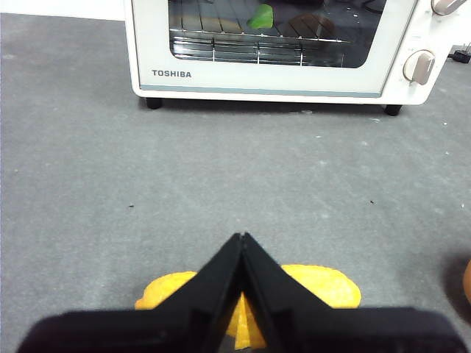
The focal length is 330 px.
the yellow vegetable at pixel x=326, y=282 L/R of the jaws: Right
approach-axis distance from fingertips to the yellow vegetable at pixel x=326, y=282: 4.6 centimeters
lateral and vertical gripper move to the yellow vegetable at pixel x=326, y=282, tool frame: 4.5 centimeters to the right, 4.7 centimeters down
